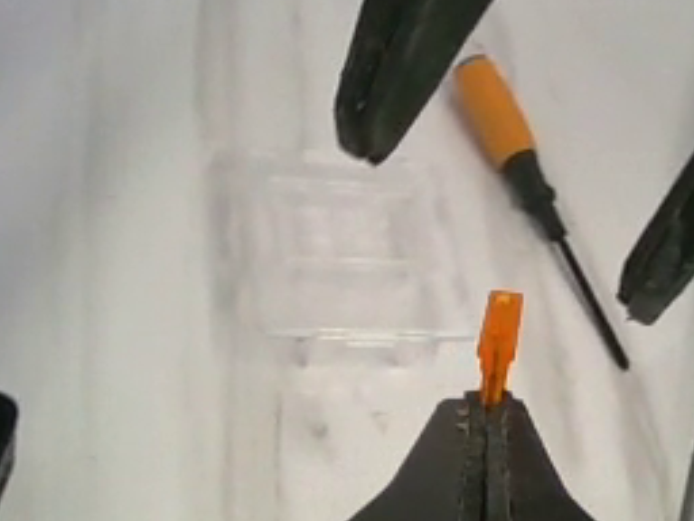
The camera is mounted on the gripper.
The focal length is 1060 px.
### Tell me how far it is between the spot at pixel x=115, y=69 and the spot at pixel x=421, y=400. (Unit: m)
0.189 m

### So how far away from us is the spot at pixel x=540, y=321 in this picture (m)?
0.429 m

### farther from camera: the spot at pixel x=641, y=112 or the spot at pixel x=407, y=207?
the spot at pixel x=641, y=112

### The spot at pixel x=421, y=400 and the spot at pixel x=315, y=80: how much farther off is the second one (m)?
0.088 m

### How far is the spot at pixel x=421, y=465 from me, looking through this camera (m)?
0.117 m

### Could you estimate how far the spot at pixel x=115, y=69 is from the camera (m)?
0.454 m

